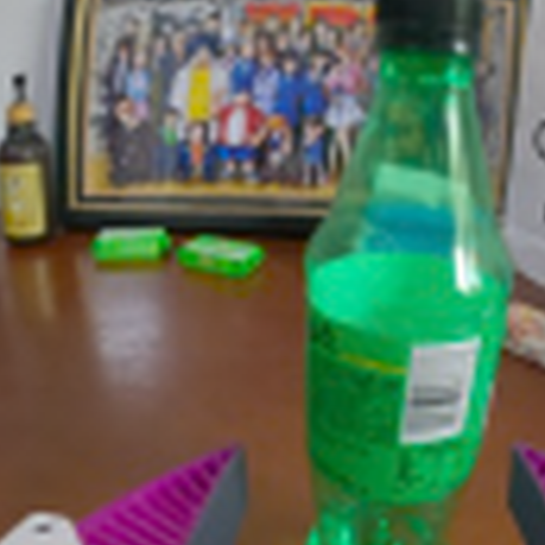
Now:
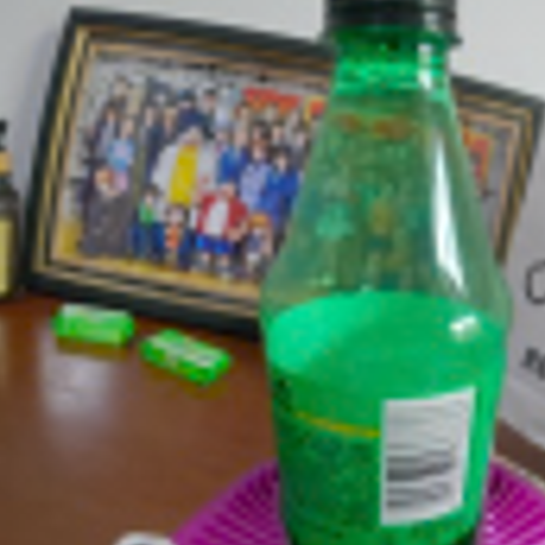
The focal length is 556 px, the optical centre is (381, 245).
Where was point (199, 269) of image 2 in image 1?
[225, 177]
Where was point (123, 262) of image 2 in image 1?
[153, 185]
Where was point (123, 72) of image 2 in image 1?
[129, 12]
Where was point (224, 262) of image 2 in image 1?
[249, 168]
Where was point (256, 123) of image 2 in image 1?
[261, 34]
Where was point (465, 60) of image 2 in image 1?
out of view
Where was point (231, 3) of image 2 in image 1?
out of view
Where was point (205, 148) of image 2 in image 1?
[216, 65]
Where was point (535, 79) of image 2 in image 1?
out of view
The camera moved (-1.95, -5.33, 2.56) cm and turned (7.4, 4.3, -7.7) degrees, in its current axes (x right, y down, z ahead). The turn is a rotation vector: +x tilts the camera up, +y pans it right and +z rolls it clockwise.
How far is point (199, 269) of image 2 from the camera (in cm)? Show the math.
Match in image 1: (225, 177)
Lens distortion: too large to triangulate
Depth ≈ 62.3 cm
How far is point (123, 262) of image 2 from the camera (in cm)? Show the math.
Match in image 1: (153, 185)
Lens distortion: too large to triangulate
Depth ≈ 60.8 cm
